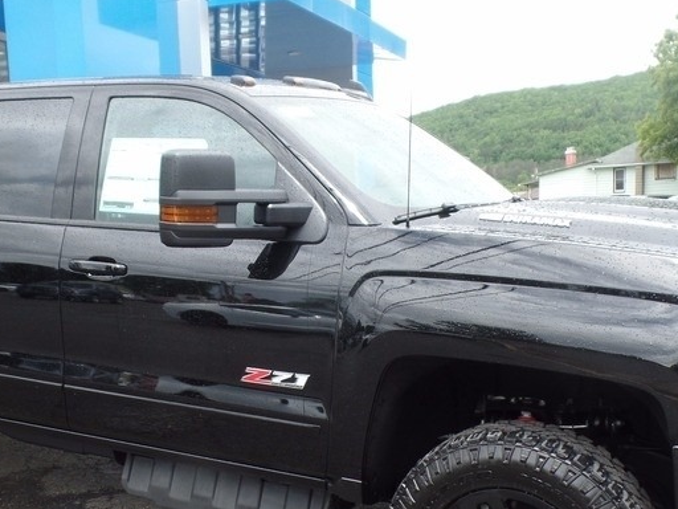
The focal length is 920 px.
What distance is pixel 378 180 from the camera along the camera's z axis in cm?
325

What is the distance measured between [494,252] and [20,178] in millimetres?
1955

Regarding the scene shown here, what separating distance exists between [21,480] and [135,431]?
157 cm

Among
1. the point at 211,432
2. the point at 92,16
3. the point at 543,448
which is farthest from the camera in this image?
the point at 92,16

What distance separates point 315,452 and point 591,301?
1000 millimetres

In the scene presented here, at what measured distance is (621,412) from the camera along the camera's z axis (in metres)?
2.98

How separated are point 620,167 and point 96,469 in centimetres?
6463

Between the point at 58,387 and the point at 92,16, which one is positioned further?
the point at 92,16

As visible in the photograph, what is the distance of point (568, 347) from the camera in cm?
257

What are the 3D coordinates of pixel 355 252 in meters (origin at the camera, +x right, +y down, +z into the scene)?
(0.05, 0.00, 2.93)

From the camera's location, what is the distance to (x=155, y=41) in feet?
38.6

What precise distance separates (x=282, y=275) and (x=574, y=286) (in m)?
0.91

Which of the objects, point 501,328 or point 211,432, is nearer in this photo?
point 501,328

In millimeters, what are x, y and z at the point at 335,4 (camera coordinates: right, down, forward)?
(-88, -3953, 15326)

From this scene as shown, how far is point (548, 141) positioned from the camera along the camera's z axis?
495 centimetres

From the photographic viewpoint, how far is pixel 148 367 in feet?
10.6

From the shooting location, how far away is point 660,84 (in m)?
50.7

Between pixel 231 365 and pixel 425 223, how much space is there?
0.79 metres

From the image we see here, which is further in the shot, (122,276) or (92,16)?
(92,16)

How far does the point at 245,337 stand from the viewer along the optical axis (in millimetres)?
3056

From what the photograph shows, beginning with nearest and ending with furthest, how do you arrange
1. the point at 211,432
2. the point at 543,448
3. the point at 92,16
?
the point at 543,448
the point at 211,432
the point at 92,16

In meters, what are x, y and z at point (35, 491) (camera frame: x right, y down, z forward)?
(-1.50, 1.17, 4.36)

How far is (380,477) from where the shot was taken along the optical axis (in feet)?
9.94
